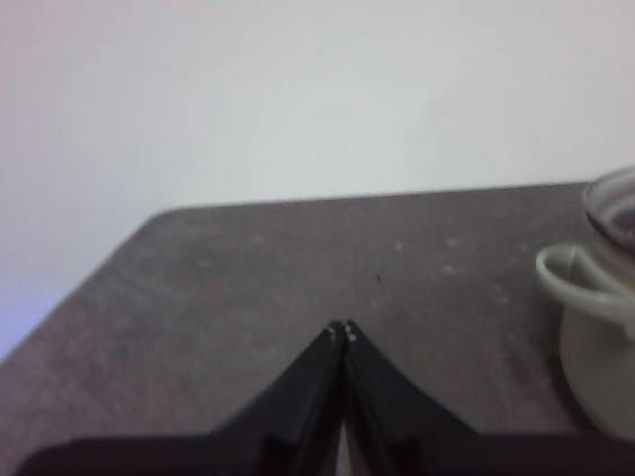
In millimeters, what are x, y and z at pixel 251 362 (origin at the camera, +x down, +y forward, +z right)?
(105, 433, -55)

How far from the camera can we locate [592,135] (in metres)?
0.74

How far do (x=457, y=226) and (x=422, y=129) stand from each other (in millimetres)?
171

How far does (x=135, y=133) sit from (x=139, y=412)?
483 millimetres

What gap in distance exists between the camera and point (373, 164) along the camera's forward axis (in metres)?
0.77

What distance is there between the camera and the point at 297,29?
2.273ft

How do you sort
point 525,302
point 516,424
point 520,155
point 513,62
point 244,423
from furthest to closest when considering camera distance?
1. point 520,155
2. point 513,62
3. point 525,302
4. point 516,424
5. point 244,423

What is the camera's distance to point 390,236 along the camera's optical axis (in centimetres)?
64.2

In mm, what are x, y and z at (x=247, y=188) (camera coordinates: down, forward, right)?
(-76, 789, -108)

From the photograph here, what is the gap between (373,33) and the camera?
69.1 centimetres

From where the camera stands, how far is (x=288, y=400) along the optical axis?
90 millimetres

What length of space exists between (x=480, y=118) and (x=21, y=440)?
654mm

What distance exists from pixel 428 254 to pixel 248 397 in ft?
0.93

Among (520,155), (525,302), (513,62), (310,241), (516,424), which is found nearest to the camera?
(516,424)

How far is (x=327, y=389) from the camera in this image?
0.10 metres

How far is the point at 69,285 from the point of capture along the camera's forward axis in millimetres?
860

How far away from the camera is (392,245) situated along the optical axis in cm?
61.7

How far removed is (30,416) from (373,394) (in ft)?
1.30

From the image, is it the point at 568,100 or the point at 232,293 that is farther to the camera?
the point at 568,100

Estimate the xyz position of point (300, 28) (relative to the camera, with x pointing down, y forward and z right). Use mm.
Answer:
(-283, 692, -23)

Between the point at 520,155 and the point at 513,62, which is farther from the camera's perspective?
the point at 520,155

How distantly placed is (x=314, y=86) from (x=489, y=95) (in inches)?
9.78

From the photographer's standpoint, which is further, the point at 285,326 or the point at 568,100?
the point at 568,100
